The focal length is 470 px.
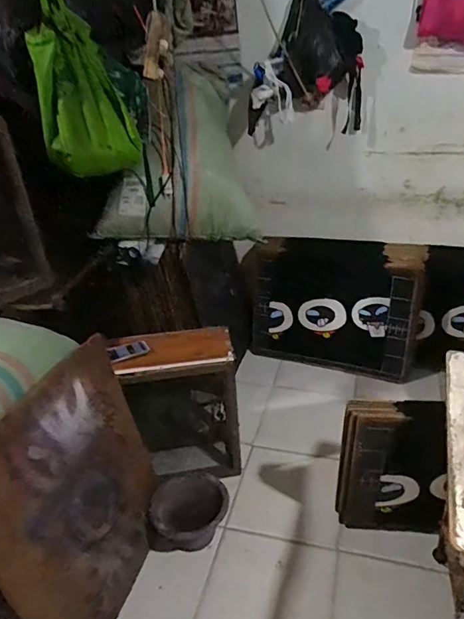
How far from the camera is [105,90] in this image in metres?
1.621

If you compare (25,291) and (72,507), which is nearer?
(72,507)

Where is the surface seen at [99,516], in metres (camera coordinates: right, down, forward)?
(-0.414, 0.652, 1.499)

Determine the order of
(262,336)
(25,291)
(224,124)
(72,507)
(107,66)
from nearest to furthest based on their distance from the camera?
(72,507)
(107,66)
(25,291)
(224,124)
(262,336)

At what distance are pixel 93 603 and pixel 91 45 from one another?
173.1 centimetres

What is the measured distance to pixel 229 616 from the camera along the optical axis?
1.471 m

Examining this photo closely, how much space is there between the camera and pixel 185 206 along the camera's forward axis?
1.885 m

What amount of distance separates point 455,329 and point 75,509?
1.911m

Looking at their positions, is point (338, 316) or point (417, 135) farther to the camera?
point (338, 316)

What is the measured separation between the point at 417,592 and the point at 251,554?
21.17 inches

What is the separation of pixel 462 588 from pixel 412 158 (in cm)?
178.4

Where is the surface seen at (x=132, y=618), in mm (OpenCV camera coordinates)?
(-310, 966, 1483)

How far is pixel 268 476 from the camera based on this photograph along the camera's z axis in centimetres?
191.3

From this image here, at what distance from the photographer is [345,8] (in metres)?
1.955

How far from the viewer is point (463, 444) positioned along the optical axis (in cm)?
98.4

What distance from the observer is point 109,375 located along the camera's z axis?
1.487m

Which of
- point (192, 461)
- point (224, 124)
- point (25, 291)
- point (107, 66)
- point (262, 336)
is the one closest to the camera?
point (107, 66)

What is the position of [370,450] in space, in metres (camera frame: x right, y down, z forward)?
(0.428, 0.438, 1.437)

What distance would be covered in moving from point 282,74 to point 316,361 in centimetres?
136.9

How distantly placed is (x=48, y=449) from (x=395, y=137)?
1.951m

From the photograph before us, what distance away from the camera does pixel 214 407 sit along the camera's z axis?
6.847 ft

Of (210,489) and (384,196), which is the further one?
(384,196)

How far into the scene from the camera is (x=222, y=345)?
1717 millimetres
